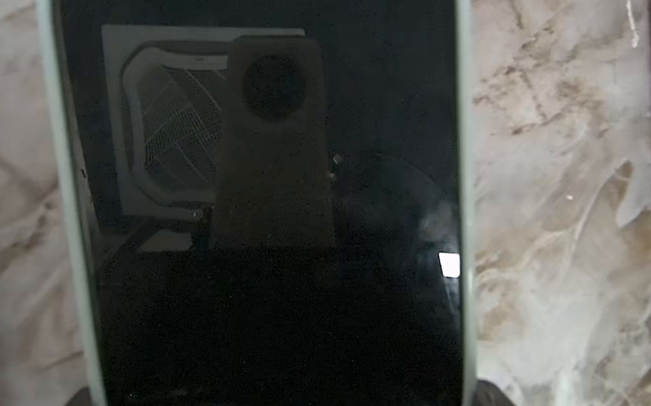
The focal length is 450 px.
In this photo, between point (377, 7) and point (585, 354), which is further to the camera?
point (585, 354)

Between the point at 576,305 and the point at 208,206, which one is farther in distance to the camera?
the point at 576,305

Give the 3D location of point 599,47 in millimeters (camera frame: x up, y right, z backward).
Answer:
(51, 93, -159)

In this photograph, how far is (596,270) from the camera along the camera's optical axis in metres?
0.162

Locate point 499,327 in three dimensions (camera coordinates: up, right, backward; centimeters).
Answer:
(-3.6, 5.4, -15.4)

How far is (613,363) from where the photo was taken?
0.539ft

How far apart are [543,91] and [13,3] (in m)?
0.164

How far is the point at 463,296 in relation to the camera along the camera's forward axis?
0.083 meters

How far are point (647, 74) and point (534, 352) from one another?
3.85 inches

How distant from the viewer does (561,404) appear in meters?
0.160

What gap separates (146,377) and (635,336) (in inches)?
6.28

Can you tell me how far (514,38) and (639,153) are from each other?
0.191 feet

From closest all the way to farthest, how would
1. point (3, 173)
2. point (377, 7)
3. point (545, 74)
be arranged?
point (377, 7) < point (3, 173) < point (545, 74)

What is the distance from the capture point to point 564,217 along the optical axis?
0.158 metres

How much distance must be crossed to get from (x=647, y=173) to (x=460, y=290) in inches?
4.81

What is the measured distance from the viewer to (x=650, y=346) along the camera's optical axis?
168mm

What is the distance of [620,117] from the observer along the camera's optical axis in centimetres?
16.2

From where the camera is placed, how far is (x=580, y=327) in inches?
6.33

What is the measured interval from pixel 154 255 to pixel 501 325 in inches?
4.64

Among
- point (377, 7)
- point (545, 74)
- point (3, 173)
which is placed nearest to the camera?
point (377, 7)

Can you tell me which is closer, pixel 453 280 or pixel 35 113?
pixel 453 280

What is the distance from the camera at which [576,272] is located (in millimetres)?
160

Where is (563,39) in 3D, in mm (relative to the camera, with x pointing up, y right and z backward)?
(52, 80, -156)
